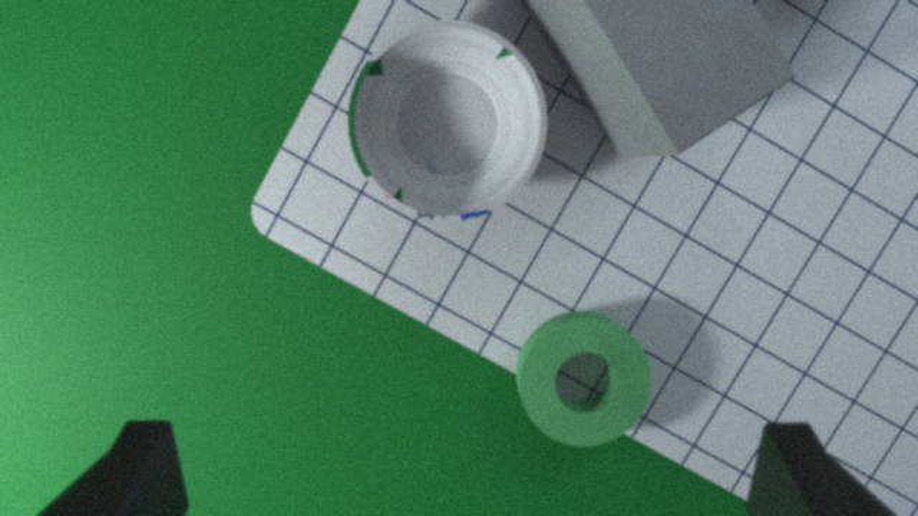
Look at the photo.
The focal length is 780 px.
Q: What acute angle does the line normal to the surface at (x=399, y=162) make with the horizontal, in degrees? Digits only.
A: 37
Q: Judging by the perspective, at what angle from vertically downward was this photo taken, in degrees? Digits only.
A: 7
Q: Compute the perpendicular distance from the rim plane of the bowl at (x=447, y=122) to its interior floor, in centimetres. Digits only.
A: 2.7
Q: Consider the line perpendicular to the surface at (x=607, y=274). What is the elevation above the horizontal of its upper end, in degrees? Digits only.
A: 90
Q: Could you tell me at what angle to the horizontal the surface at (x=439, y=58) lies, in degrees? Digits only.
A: 54
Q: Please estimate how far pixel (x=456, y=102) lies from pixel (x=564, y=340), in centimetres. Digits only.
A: 13.3
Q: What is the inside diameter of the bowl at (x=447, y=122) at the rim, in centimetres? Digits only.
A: 8.9
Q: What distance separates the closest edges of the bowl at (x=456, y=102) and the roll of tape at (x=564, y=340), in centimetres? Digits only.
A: 6.9
